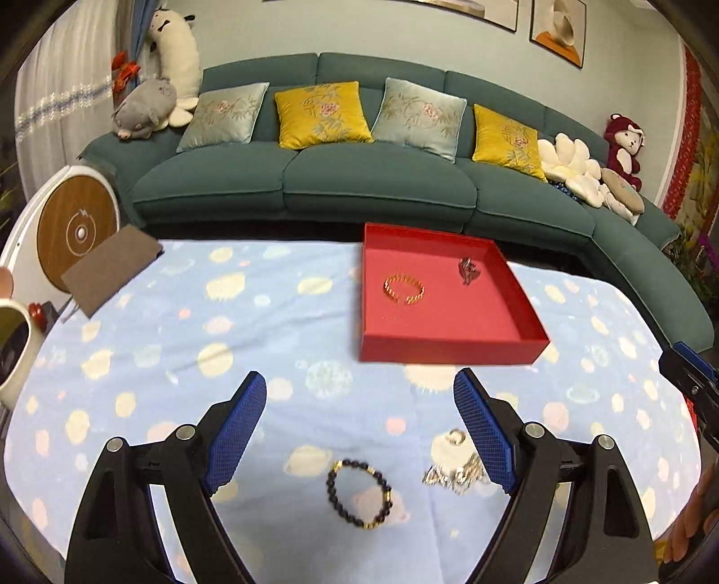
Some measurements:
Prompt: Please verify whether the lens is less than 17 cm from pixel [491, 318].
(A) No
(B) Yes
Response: A

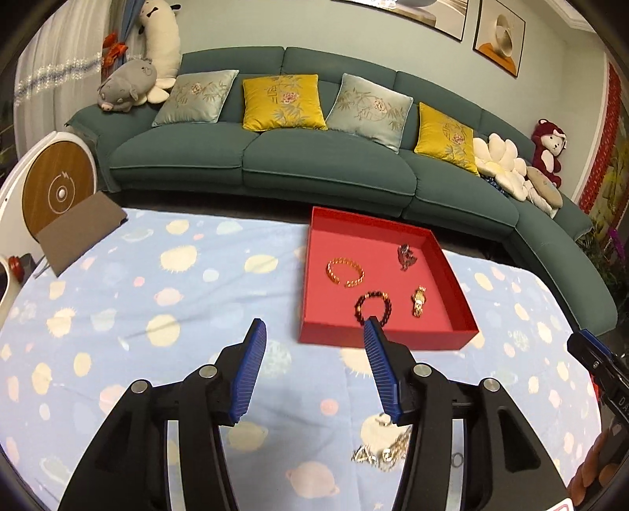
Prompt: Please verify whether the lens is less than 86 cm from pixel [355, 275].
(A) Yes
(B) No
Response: A

